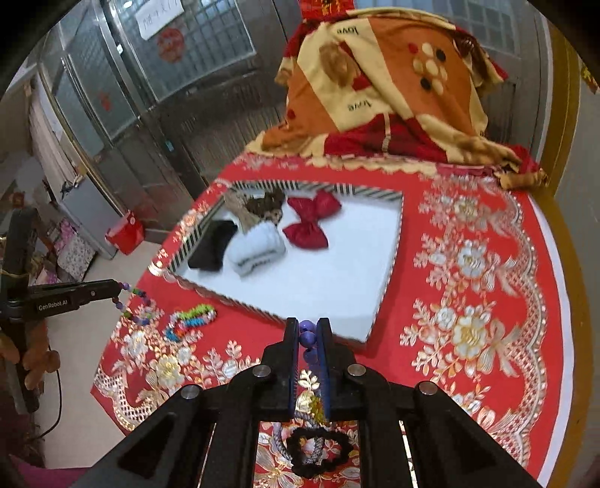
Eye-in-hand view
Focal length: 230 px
What's the camera's distance to the spot at [403, 252]? Round it.
~12 inches
What's the camera's distance to the spot at [454, 129]? Round it.
~14 inches
What's the camera's distance to the spot at [149, 228]? Round it.
~83 inches
What's the camera's distance to the spot at [395, 226]? Round it.
~13 inches
What's the camera's distance to the spot at [220, 309]? Round it.
~12 inches
What's the camera's distance to the spot at [173, 291]? Round it.
~14 inches
